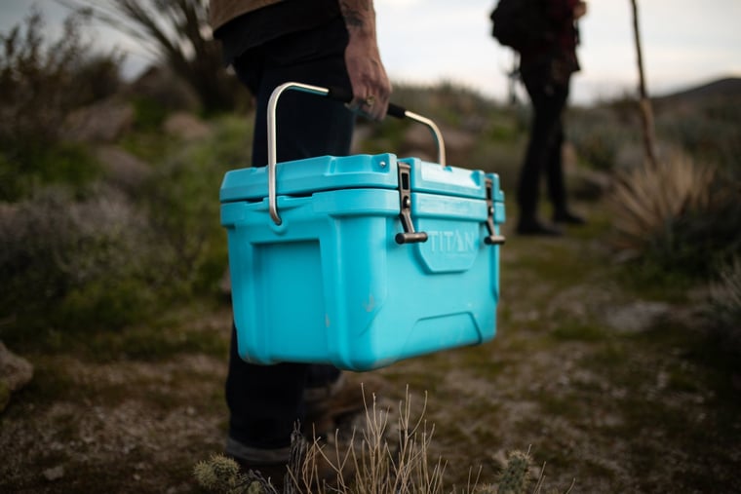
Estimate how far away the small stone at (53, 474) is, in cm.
168.3
